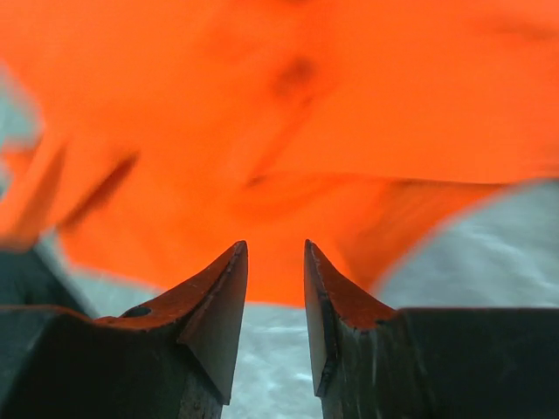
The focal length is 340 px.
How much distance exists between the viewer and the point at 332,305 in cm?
8.1

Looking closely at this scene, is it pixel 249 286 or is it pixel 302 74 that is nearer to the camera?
pixel 302 74

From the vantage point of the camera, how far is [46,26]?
218mm

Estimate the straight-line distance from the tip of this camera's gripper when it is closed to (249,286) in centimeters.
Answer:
11.0

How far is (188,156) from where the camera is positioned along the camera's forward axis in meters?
0.22

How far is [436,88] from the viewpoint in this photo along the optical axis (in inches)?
6.68

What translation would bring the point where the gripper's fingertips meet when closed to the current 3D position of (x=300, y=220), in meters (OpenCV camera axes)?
(0.014, -0.010, 0.067)

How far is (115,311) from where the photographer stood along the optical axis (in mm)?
292

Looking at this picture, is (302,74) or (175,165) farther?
(175,165)

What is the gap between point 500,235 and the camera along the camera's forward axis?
205mm

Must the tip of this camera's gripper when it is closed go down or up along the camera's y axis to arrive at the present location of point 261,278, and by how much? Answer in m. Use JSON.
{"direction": "down", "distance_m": 0.031}

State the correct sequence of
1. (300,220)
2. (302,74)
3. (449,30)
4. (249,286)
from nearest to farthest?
1. (449,30)
2. (302,74)
3. (300,220)
4. (249,286)

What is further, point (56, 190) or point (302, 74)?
point (56, 190)

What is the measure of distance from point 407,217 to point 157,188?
163 mm

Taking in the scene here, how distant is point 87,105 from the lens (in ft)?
0.74

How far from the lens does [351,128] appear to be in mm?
188

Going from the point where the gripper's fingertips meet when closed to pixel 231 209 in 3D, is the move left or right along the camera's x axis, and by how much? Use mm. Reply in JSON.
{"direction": "left", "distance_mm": 30}

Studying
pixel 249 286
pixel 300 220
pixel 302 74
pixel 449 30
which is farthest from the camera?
pixel 249 286

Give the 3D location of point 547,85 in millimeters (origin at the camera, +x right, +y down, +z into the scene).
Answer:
(122, -57, 159)

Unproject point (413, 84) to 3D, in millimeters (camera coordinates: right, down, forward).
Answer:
(64, -62, 172)

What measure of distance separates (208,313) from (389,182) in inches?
5.58

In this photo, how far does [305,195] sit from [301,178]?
11 millimetres

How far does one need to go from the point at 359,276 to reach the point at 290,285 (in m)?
0.05

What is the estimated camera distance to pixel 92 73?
0.721ft

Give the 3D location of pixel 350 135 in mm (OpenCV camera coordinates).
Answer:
(35, -40, 189)

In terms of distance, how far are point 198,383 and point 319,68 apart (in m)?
0.16

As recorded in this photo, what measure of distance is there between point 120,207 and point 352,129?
17.0 centimetres
